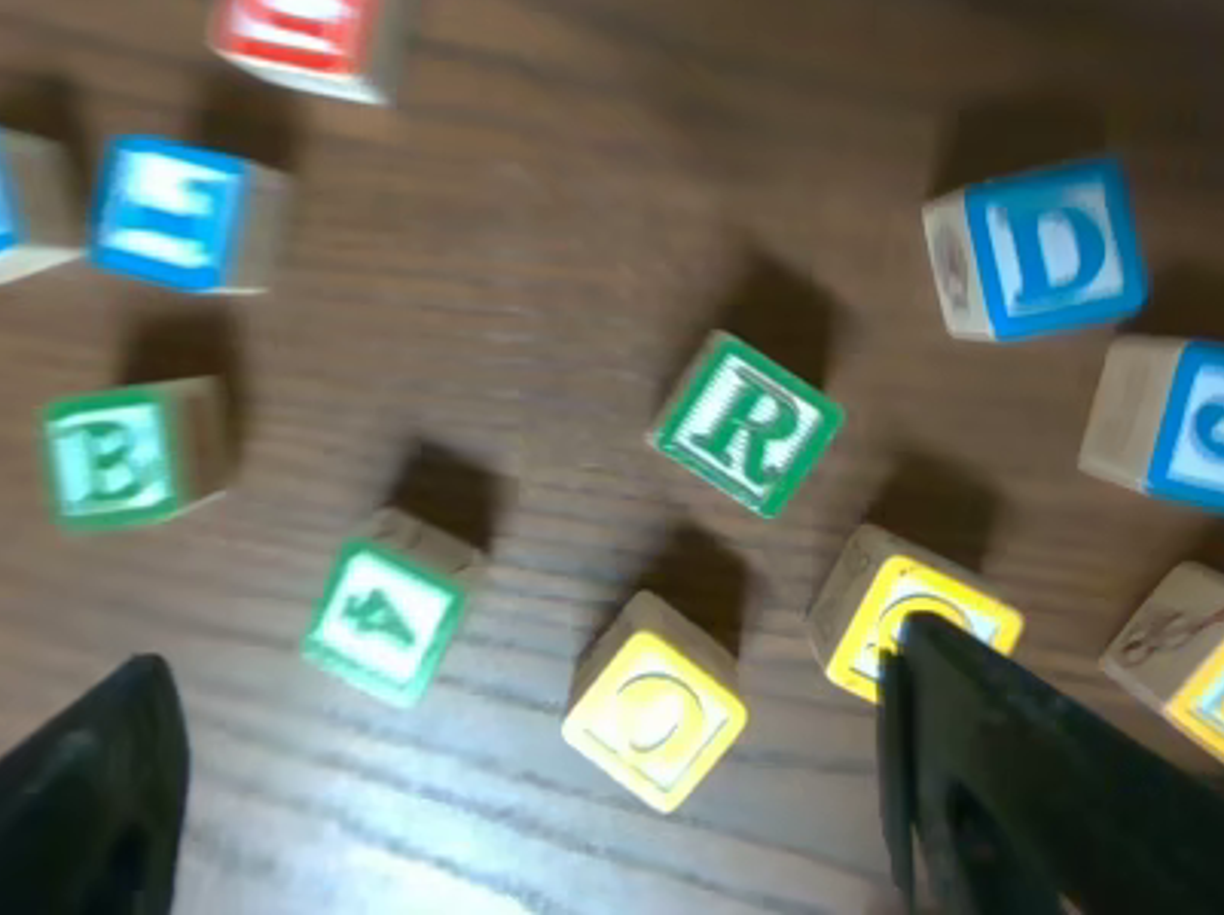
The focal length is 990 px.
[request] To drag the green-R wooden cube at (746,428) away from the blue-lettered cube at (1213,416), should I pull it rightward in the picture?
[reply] no
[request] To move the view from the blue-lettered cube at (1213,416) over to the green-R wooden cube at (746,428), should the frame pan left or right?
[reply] left
